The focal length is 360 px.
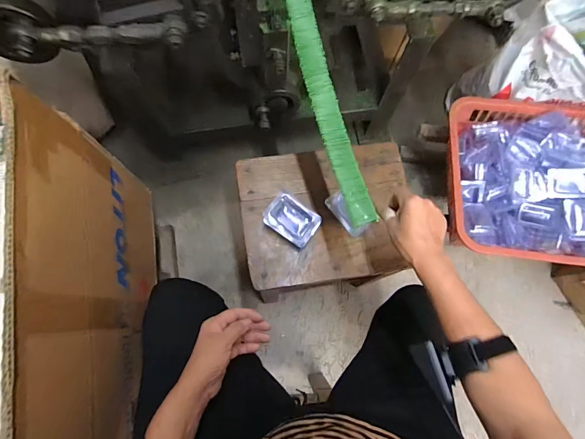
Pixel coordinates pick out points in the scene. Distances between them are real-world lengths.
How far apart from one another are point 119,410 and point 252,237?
0.329m

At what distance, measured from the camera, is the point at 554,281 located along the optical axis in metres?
1.143

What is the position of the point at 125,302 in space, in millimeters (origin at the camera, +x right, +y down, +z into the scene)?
(-279, 138, 598)

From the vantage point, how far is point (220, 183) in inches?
42.56

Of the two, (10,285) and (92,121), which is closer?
(10,285)

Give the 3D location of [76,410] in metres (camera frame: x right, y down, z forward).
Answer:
(-0.257, 0.227, 0.428)

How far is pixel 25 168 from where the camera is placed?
405 mm

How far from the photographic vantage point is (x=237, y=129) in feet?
3.702

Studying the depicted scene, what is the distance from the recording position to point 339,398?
0.617 meters

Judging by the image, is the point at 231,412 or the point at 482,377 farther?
the point at 231,412

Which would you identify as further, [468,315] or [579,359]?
[579,359]

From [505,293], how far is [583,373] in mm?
324

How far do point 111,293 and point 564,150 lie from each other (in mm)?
1036

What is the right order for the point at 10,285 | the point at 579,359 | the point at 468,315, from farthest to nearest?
the point at 579,359, the point at 468,315, the point at 10,285

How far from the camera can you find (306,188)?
66.3 cm

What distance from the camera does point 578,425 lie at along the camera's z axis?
1046 millimetres

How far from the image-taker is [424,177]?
116.2cm

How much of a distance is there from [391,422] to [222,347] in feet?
1.092

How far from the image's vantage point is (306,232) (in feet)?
2.067

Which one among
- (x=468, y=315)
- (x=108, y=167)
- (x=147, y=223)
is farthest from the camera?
(x=147, y=223)

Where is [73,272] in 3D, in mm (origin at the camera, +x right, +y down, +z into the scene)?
(-288, 70, 474)

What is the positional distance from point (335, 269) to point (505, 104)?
2.087 ft

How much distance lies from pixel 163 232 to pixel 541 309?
1173 mm
